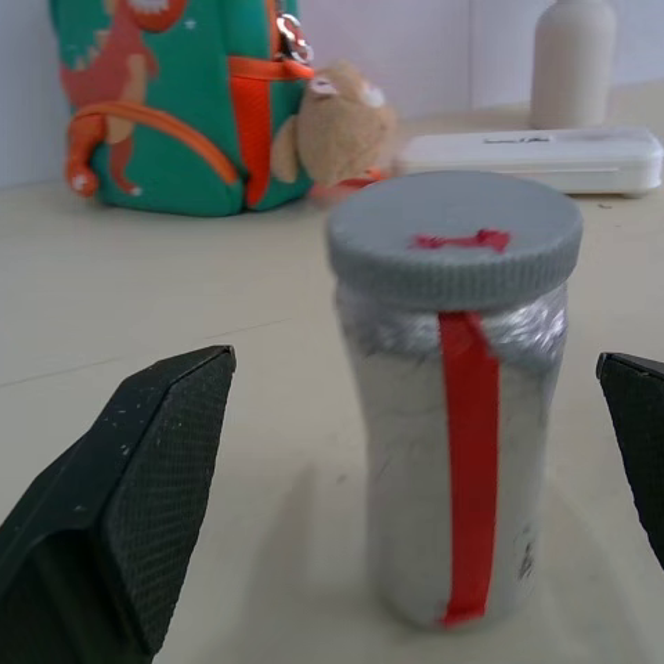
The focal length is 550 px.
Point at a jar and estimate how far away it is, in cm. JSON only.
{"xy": [453, 263], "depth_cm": 8.1}
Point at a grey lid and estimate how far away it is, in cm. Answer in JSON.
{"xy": [378, 259], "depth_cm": 8.5}
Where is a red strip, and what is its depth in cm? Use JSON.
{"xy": [471, 365], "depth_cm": 8.7}
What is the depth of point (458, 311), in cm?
8.5
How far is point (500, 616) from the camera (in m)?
0.13
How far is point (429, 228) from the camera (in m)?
0.09
